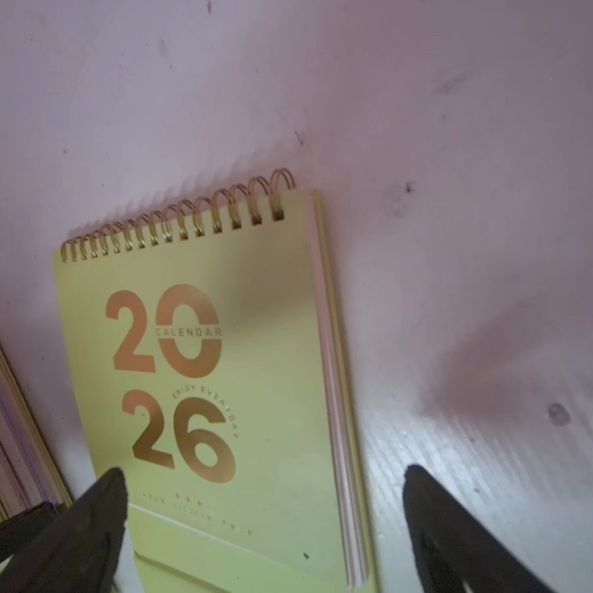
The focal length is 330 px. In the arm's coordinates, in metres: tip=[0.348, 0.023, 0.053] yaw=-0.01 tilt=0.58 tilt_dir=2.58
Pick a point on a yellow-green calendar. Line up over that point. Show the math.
Yellow-green calendar: pixel (196, 289)
Spot straight below the gripper: (316, 424)
Error right in the image ≈ -0.053 m
Error up in the image ≈ 0.044 m
Image right, in the arm's axes = (cos(yaw), sin(yaw)) = (cos(-0.01), sin(-0.01)) = (1.000, -0.010)
Image up, in the arm's axes = (-sin(yaw), cos(yaw)) = (0.010, 1.000)
Move = error right × image right + error up × image up = -0.053 × (1.000, -0.010) + 0.044 × (0.010, 1.000) = (-0.053, 0.045) m
Goal = tip + move = (0.348, 0.023) + (-0.053, 0.045) = (0.295, 0.068) m
Length of the move = √((-0.053)² + 0.045²) = 0.070 m
Lined up before moving (within 0.02 m)? 0.070 ≥ 0.02, so no
